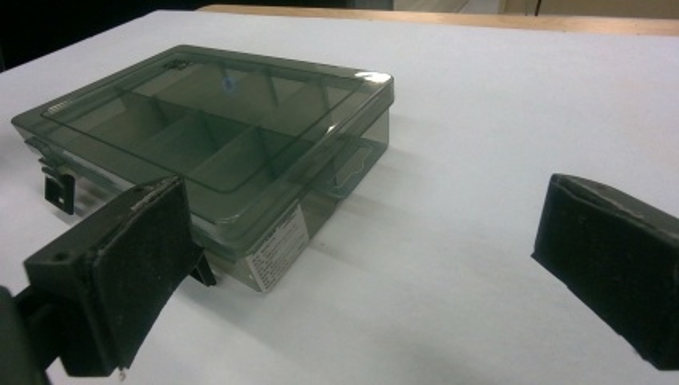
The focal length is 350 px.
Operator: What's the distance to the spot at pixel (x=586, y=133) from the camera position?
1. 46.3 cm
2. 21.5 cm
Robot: 2. 21.5 cm
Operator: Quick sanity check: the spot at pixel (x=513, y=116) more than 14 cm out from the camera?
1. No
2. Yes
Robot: 2. Yes
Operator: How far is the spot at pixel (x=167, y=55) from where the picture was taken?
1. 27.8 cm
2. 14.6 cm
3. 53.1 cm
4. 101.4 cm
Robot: 1. 27.8 cm
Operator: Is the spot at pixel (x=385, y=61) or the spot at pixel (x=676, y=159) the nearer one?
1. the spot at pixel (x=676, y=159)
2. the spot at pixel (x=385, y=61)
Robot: 1. the spot at pixel (x=676, y=159)
